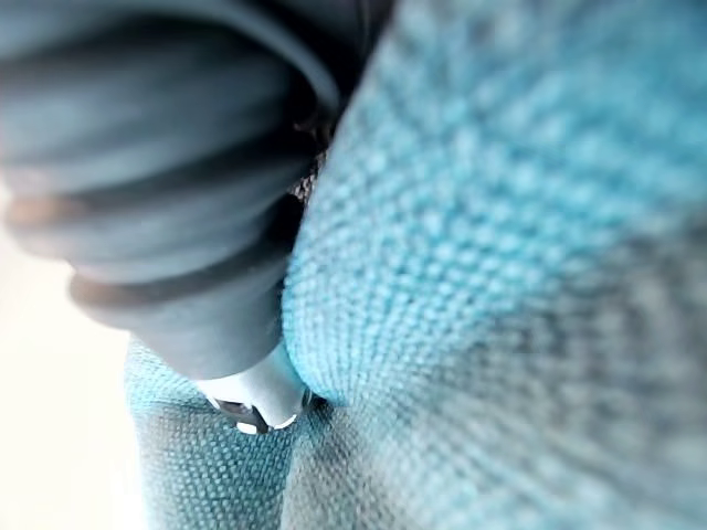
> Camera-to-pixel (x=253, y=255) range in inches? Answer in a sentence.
The camera is separated from pixel (x=253, y=255) by 2.6 inches.
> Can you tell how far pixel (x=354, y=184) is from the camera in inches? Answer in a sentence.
Seen from the camera, pixel (x=354, y=184) lies at a depth of 2.1 inches.
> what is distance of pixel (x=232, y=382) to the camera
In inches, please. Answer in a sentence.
The distance from the camera to pixel (x=232, y=382) is 3.3 inches.
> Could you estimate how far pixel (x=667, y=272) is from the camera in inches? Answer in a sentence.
The depth of pixel (x=667, y=272) is 1.3 inches.
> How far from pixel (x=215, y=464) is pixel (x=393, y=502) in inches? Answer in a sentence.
Pixel (x=215, y=464) lies at a distance from pixel (x=393, y=502) of about 2.1 inches.
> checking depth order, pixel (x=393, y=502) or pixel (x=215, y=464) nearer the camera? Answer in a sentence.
Comparing pixel (x=393, y=502) and pixel (x=215, y=464), the smaller distance from the camera belongs to pixel (x=393, y=502).
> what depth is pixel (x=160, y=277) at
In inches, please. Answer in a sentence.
The camera sees pixel (x=160, y=277) at a depth of 2.5 inches.
